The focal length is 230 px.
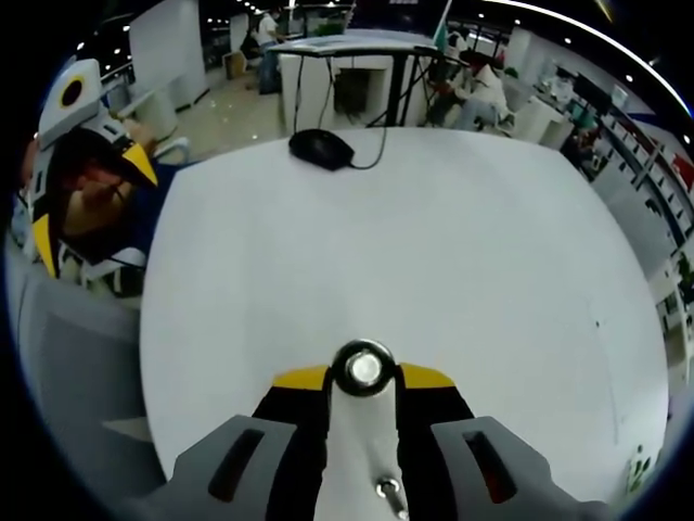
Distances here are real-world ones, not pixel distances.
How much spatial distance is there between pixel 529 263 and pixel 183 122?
13.284 ft

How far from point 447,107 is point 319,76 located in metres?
1.111

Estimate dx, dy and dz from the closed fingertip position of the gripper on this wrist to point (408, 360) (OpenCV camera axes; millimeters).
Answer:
(41, 21, 54)

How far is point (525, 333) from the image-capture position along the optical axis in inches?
7.56

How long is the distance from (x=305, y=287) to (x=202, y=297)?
112 mm

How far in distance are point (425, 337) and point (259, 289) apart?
0.160m

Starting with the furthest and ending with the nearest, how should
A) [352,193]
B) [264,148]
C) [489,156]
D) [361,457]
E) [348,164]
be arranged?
[489,156] → [264,148] → [348,164] → [352,193] → [361,457]

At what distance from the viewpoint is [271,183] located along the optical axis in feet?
0.938

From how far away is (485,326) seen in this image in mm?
197

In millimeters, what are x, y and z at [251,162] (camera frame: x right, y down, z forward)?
(-165, -161, 313)

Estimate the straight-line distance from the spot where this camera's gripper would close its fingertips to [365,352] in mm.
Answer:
12

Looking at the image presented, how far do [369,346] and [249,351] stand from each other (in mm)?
114

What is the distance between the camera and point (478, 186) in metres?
0.314

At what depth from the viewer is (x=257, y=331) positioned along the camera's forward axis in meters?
0.185

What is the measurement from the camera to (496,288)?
0.220 metres

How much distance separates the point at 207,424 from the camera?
0.133 meters

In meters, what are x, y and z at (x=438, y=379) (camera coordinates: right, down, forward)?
(0.035, 0.048, 0.082)

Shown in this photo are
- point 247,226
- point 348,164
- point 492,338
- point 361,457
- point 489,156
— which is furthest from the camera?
point 489,156

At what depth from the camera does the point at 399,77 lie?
1.577 feet

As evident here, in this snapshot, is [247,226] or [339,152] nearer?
[247,226]

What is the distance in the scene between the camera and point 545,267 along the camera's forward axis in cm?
24.0

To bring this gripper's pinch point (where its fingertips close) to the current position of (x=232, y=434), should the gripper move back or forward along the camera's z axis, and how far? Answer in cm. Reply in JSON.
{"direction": "back", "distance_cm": 7.9}

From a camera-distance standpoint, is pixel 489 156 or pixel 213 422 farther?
pixel 489 156

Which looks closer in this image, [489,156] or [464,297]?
[464,297]

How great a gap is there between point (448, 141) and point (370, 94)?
1903 millimetres

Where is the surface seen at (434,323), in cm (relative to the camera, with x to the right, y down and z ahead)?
(7.3, 5.5, 19.8)

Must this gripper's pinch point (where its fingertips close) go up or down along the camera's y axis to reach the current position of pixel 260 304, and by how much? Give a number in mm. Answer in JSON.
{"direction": "up", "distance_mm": 24}
